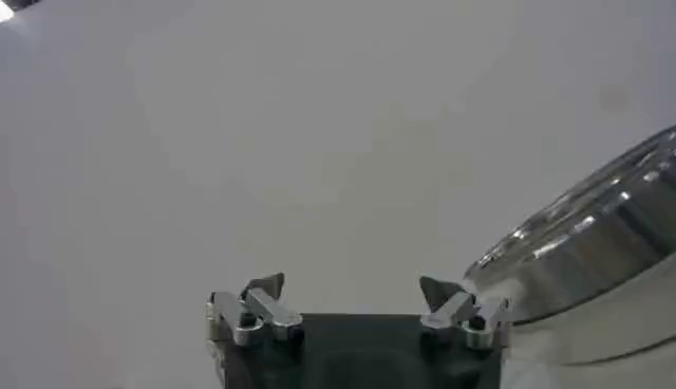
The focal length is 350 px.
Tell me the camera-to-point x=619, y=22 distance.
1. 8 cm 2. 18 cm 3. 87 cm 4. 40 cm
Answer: 3. 87 cm
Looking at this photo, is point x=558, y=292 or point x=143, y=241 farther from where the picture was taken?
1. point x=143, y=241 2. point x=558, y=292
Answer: 1. point x=143, y=241
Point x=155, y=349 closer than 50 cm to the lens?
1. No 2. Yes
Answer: 1. No
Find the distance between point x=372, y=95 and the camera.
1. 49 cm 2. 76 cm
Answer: 2. 76 cm
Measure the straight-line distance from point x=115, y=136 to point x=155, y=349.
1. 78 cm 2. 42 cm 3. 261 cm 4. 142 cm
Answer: 2. 42 cm
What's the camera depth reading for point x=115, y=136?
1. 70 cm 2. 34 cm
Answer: 1. 70 cm
